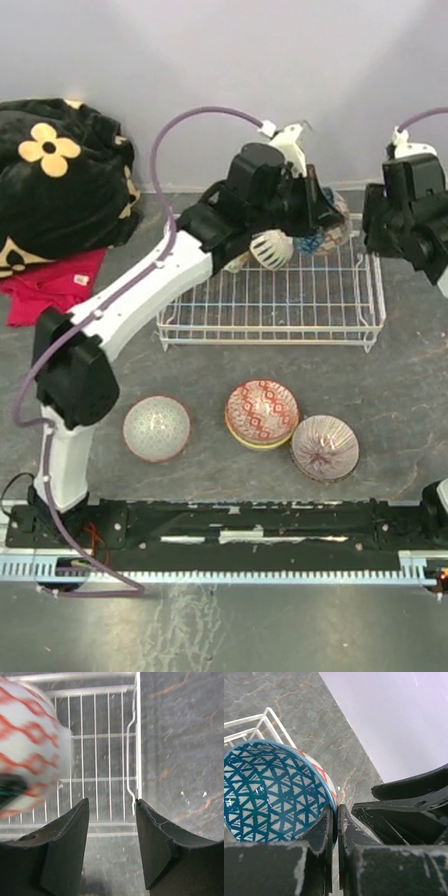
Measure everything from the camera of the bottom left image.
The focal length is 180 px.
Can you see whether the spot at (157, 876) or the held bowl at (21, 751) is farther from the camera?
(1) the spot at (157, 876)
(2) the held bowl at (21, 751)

(2) the held bowl at (21, 751)

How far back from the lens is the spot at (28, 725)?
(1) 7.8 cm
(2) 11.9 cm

(2) 11.9 cm

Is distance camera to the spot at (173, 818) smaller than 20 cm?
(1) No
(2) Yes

(1) No

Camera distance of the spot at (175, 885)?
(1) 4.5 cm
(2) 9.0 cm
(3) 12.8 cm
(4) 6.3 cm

(4) 6.3 cm

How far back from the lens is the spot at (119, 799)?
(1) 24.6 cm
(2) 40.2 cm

(2) 40.2 cm

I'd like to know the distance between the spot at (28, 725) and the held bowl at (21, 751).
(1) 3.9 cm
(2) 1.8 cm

(2) 1.8 cm

